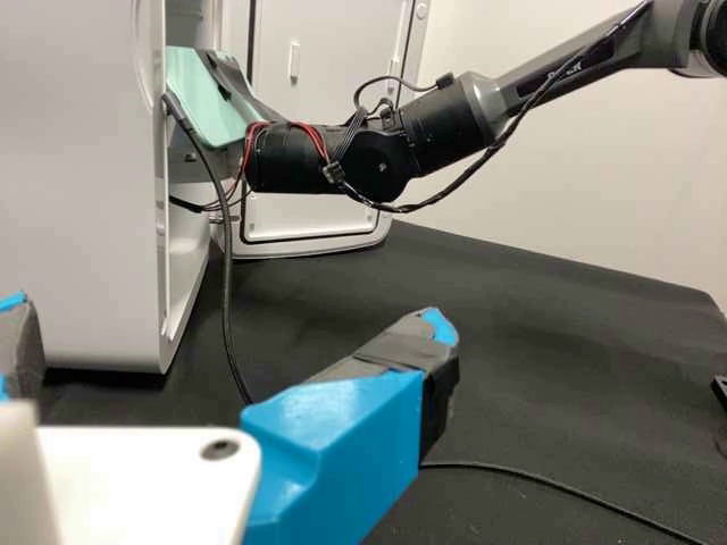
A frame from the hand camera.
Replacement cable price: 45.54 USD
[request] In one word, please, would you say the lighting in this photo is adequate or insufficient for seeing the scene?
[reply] Adequate
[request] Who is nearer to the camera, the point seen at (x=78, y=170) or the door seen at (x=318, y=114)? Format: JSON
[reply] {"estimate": "point seen at (x=78, y=170)"}
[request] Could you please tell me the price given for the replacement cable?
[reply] 45.54 USD
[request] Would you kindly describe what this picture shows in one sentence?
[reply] A black and grey robot arm with exposed wires reaches toward an open white cabinet-like unit on a black-covered surface, with a blue gripper finger wrapped in dark tape in the foreground.
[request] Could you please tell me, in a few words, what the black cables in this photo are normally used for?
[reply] Carrying power or signals
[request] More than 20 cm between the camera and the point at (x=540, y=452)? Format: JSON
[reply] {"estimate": true}
